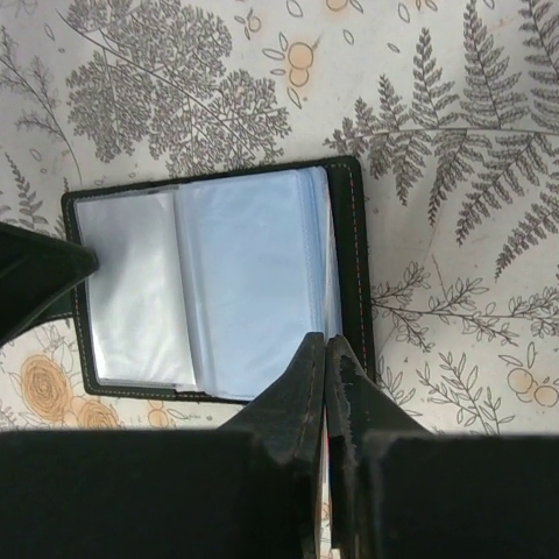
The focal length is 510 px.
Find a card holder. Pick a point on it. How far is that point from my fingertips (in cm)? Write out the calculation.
Where the fingertips would meet: pixel (326, 347), depth ≈ 14.9 cm
Card holder: pixel (210, 267), depth ≈ 21.6 cm
Forward = object depth - fingertip depth = 21.6 - 14.9 = 6.7 cm
Right of the fingertips ≈ -5.0 cm
Down from the fingertips ≈ -2.6 cm
Distance = √(forward² + right² + down²) = √(6.7² + (-5.0)² + (-2.6)²) = 8.8 cm
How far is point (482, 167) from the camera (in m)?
0.178
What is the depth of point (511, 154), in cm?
17.4
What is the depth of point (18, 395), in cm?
29.2
